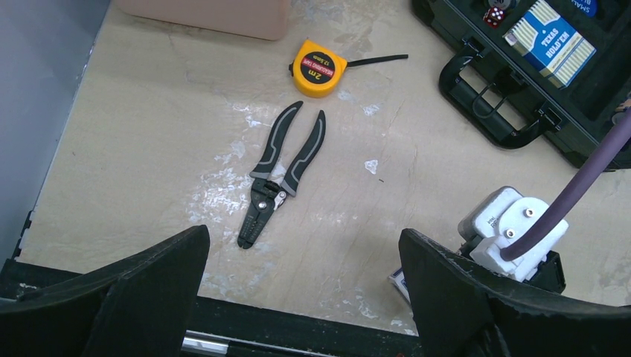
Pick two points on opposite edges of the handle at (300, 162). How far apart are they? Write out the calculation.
Physical span ~ 9.6 cm
Edges: (286, 191), (325, 117)
Span in pixels = sqrt((325 - 286)**2 + (191 - 117)**2) = 84 px
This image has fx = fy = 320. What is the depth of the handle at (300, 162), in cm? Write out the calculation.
Distance from the camera = focal length * physical span / span in pixels = 320 * 9.6 / 84 = 36.6 cm
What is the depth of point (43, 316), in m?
0.058
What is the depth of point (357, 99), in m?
0.392
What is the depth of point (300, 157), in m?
0.361
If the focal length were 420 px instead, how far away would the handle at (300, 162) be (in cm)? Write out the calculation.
Distance from the camera = focal length * physical span / span in pixels = 420 * 9.6 / 84 = 48.0 cm
